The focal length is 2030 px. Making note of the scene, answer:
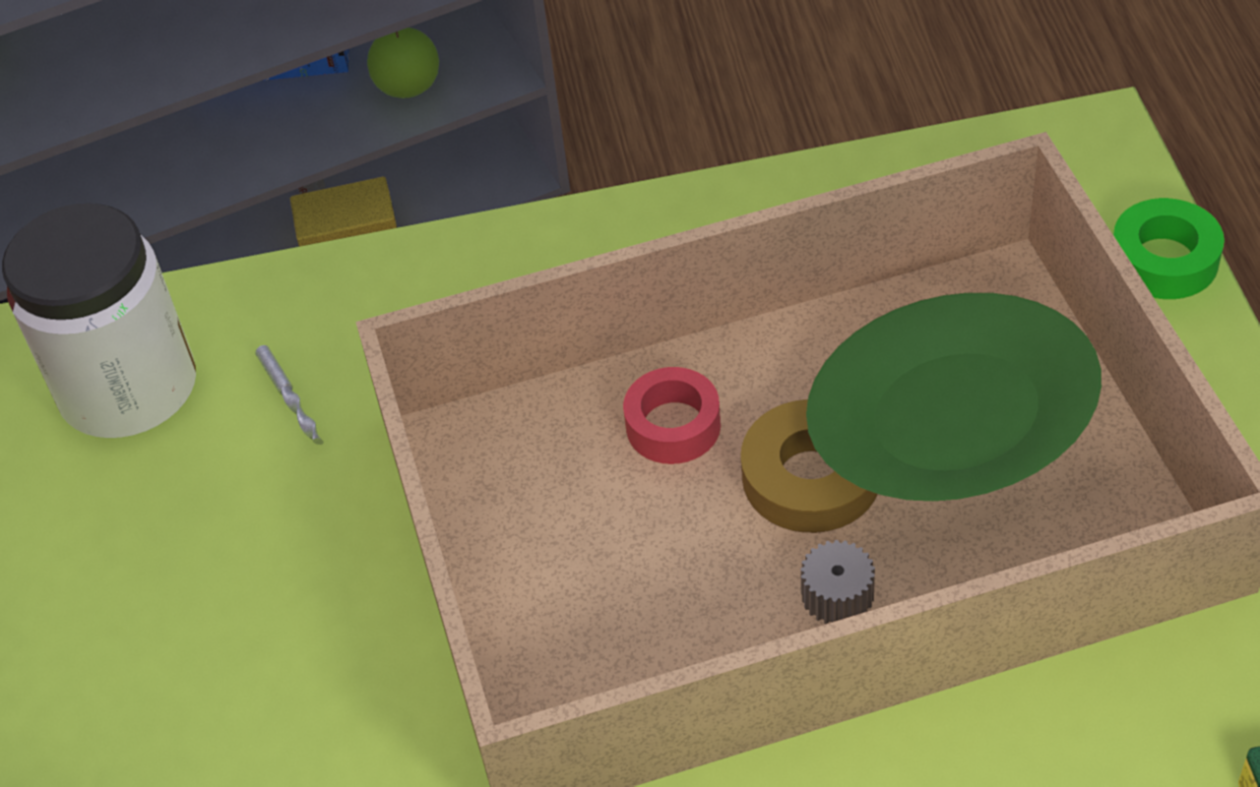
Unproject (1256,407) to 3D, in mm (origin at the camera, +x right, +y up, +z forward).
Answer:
(325, -7, 1052)

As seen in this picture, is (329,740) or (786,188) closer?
(329,740)

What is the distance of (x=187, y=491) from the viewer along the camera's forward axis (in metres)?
1.071

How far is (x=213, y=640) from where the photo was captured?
1.010 metres

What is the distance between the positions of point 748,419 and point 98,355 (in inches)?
13.28

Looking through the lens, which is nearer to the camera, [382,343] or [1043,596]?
[1043,596]

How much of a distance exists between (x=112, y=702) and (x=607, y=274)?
328mm

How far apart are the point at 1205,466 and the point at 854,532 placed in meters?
0.173

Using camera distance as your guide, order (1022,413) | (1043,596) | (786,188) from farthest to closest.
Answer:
(786,188) → (1022,413) → (1043,596)

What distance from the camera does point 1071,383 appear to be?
100.1 cm

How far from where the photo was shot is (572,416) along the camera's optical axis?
1.079 m

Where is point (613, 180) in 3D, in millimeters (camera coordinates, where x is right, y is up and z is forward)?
(-18, 234, 2227)

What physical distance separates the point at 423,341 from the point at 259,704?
0.667 ft

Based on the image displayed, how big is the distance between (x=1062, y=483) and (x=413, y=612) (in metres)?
0.333

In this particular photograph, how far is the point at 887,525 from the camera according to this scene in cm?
101.9

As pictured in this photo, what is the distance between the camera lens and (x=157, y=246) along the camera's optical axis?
2.202 metres

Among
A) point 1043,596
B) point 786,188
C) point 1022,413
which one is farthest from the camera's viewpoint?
point 786,188

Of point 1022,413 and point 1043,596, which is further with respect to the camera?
point 1022,413

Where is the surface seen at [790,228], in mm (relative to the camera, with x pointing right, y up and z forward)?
(85, 87, 1070)

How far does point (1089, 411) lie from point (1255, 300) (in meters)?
1.151

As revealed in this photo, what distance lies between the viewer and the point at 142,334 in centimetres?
104.7

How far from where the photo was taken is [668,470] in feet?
3.450

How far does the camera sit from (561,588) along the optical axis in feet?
3.314
